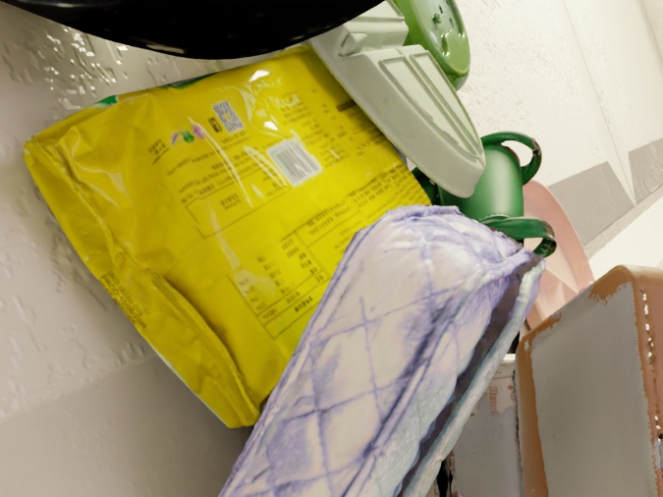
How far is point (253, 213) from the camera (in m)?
0.438
